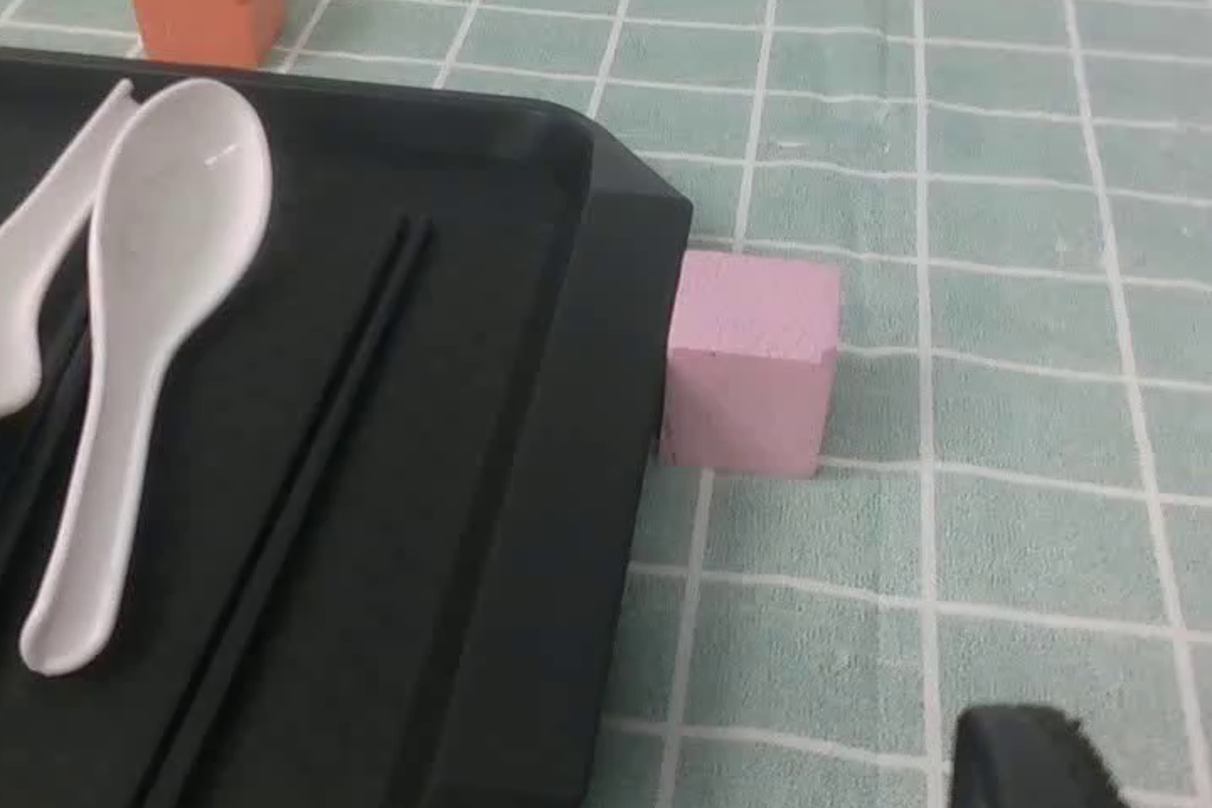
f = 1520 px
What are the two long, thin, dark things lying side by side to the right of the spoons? They are a pair of black chopsticks.
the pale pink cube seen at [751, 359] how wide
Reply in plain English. Measured across, the pale pink cube seen at [751, 359] comes to 3.4 cm.
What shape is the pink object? Roughly a cube
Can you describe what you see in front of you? A black tray holding white spoons and black chopsticks sits on a pale green checked cloth, with a pink block beside it and an orange block behind it.
